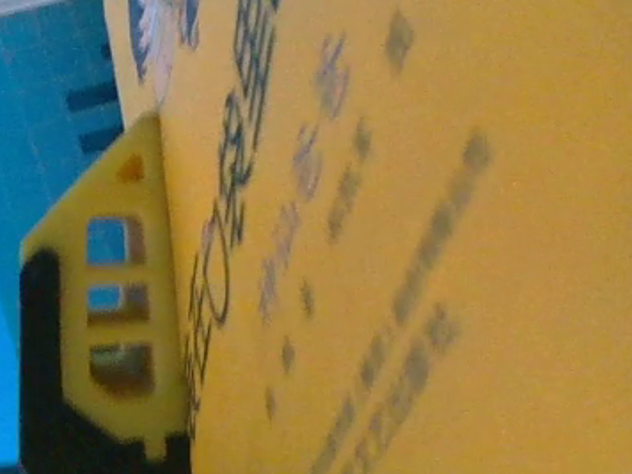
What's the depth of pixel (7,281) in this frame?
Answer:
0.652 m.
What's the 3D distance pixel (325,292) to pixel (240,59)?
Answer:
0.035 m.
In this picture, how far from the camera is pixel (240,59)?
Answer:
0.086 m.
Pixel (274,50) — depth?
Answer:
0.075 m.
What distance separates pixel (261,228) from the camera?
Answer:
0.081 m.
